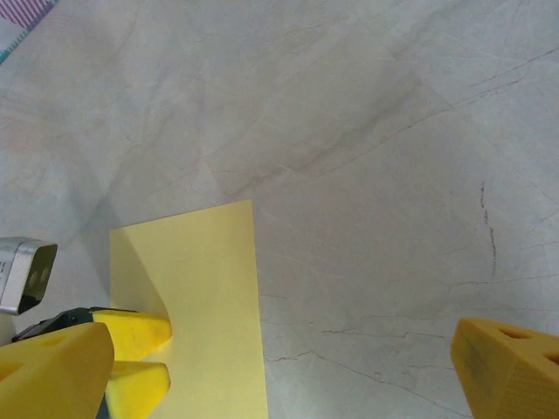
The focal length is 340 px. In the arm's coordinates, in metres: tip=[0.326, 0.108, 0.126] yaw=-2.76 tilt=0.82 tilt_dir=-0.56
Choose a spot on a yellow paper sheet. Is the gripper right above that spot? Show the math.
Yellow paper sheet: at (185, 268)
Going straight down, the gripper lands at: (392, 302)
Offset right in the picture ≈ -0.168 m
Offset up in the picture ≈ 0.021 m
Picture right, in the arm's axes = (cos(yaw), sin(yaw)) = (cos(-2.76), sin(-2.76)) = (-0.928, -0.372)
Picture up, in the arm's axes = (-sin(yaw), cos(yaw)) = (0.372, -0.928)
Move = offset right × picture right + offset up × picture up = -0.168 × (-0.928, -0.372) + 0.021 × (0.372, -0.928) = (0.164, 0.043) m
Goal = tip + move = (0.326, 0.108) + (0.164, 0.043) = (0.490, 0.151) m
Length of the move = √(0.164² + 0.043²) = 0.170 m
Lined up (within 0.02 m)? 0.170 ≥ 0.02, so no
